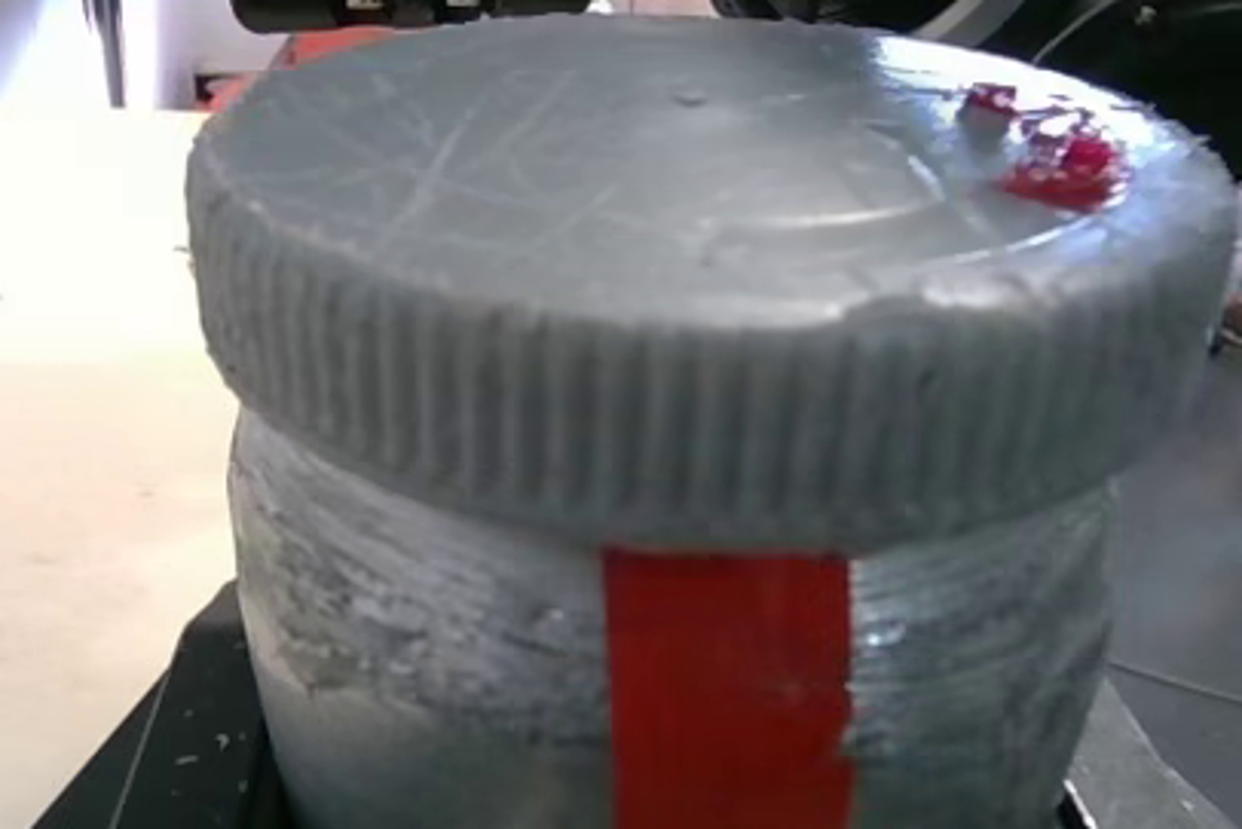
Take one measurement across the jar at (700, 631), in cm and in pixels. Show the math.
Real size ~ 4.3 cm
Opposite edges: (249, 631), (1105, 631)
Apparent size = 1105 - 249 = 856 px
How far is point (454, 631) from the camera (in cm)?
5.5
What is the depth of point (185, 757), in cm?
6.7
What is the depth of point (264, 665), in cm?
6.4
